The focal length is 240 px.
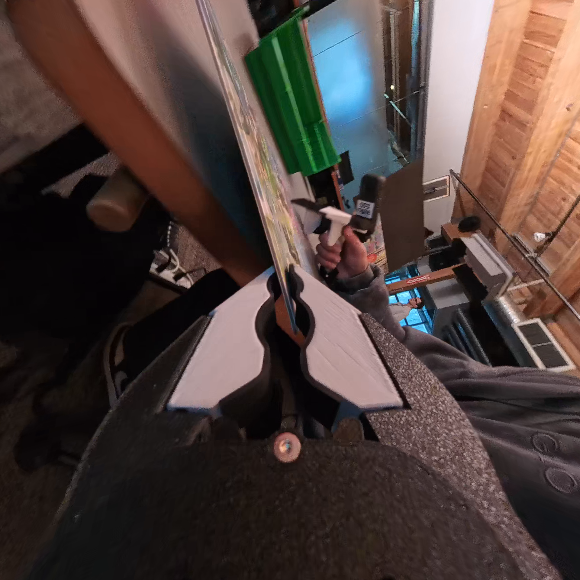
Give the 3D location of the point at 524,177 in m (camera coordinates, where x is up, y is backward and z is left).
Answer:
(1.532, -3.304, -3.189)

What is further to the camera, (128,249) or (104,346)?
(104,346)

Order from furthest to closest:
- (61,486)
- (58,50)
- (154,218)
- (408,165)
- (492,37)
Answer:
1. (492,37)
2. (408,165)
3. (61,486)
4. (154,218)
5. (58,50)

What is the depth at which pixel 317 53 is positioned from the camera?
3277 millimetres

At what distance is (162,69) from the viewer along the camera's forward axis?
5.08 inches

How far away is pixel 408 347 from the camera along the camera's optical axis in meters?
0.495

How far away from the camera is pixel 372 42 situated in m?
3.254

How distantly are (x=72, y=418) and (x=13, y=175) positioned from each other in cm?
54.0

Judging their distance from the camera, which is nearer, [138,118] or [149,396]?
[149,396]

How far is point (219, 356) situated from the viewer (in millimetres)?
77

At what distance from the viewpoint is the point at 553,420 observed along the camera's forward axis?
302mm

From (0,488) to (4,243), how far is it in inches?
18.15

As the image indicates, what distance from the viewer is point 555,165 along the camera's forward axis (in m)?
3.135

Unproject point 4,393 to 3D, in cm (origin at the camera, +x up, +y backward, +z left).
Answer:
(-21.2, -49.8, 58.4)

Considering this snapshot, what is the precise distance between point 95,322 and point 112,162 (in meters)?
0.612

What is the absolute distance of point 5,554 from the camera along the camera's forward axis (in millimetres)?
442

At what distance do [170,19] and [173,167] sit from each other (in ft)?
0.359
